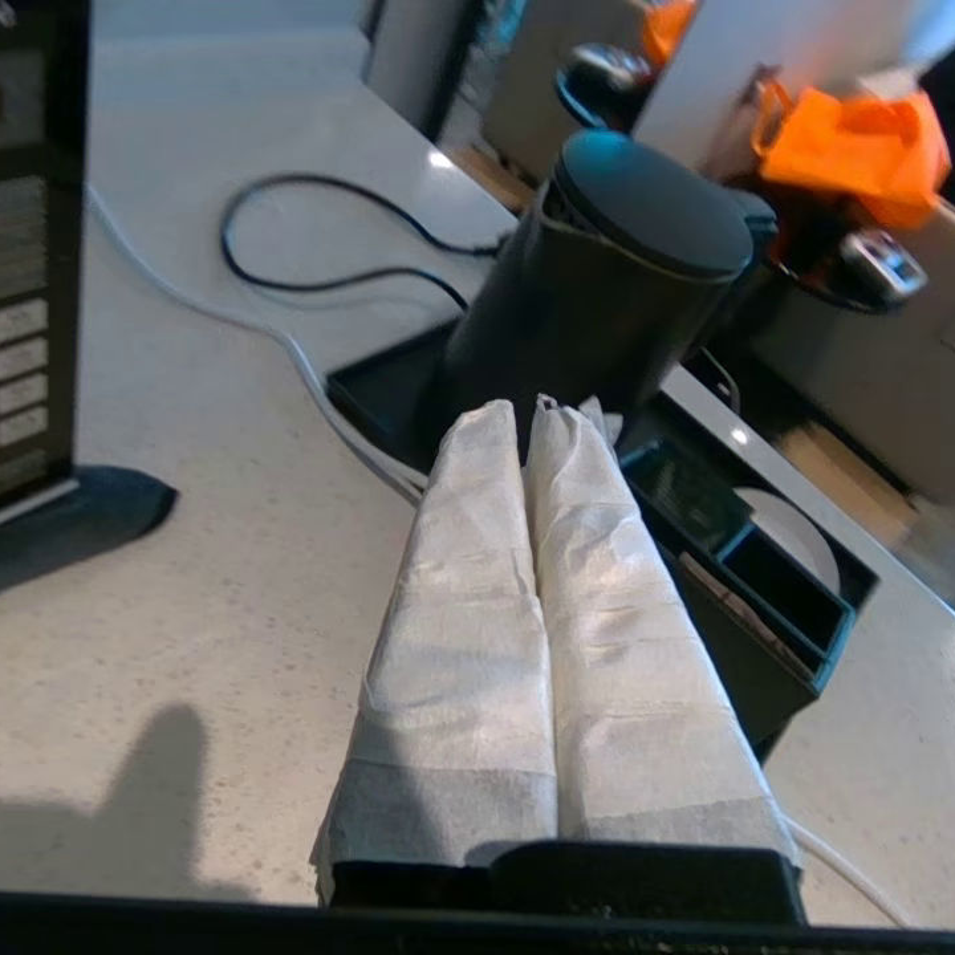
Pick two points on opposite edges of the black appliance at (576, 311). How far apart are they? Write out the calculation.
Real size ≈ 11.3 cm
Edges: (494, 263), (669, 367)
Size in pixels = √((669 − 494)² + (367 − 263)²) = 204 px
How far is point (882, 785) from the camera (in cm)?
51.9
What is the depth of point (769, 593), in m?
0.488
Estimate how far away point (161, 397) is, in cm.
53.9
